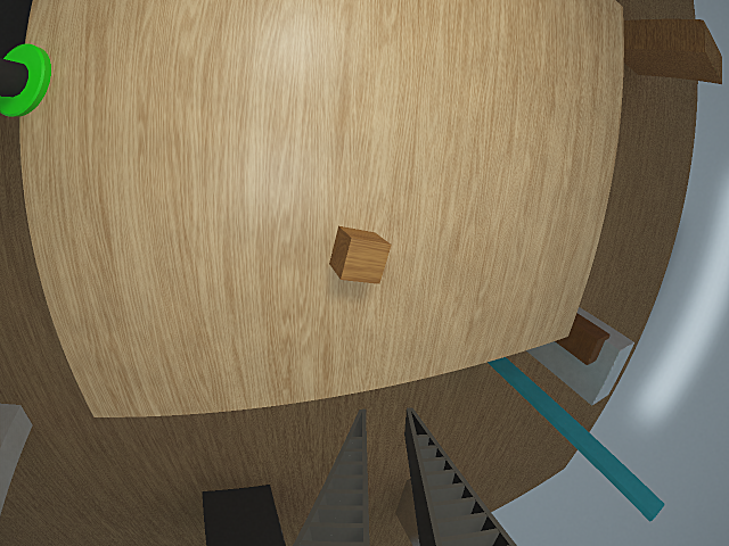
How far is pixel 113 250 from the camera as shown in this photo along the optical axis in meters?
0.34

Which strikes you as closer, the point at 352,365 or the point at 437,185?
the point at 437,185

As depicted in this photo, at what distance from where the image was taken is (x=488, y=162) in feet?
1.57

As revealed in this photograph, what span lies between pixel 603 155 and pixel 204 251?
779 mm

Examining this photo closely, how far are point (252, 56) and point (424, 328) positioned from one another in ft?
1.57

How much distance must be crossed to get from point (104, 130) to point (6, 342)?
1.68m

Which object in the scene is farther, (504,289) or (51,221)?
(504,289)

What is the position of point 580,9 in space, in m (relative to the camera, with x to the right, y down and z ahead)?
(0.424, -0.517, 0.418)

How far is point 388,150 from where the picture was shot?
41.9 cm

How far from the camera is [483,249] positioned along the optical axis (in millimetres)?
542

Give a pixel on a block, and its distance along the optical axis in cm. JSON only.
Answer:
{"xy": [359, 255], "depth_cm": 40.3}

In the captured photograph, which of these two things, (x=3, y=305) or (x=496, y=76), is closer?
(x=496, y=76)

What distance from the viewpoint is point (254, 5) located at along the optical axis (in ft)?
0.94

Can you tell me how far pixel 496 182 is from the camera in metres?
0.50

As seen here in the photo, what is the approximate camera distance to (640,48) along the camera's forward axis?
125.9cm

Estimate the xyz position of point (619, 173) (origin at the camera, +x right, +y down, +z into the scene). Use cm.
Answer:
(192.2, -75.3, 195.6)

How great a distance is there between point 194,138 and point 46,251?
254 mm

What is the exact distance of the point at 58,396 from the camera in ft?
3.77
